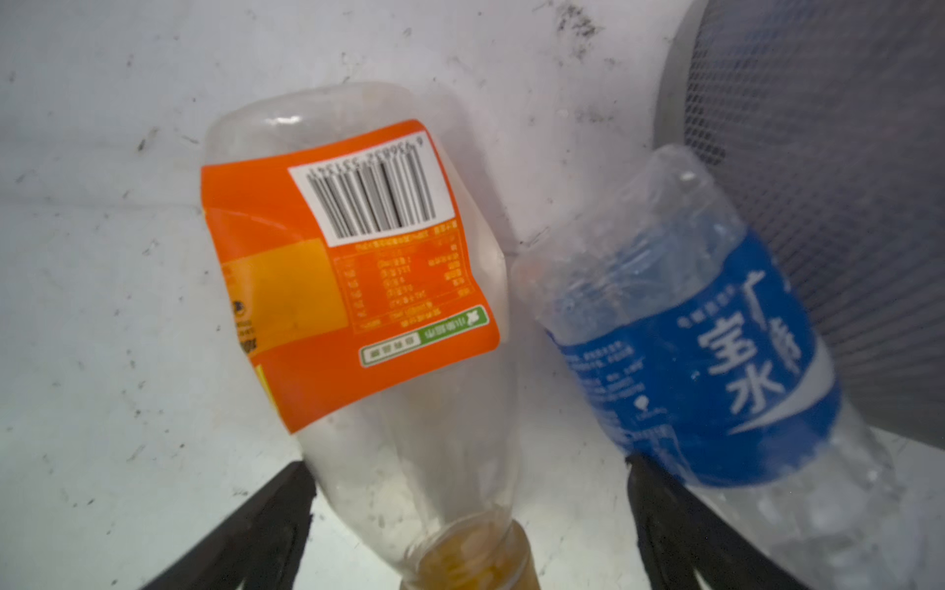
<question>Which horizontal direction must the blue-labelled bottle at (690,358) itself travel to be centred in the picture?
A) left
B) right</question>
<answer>A)</answer>
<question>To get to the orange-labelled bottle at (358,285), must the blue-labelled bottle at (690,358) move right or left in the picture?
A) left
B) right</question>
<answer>A)</answer>
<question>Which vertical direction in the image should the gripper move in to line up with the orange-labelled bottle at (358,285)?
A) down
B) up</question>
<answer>B)</answer>
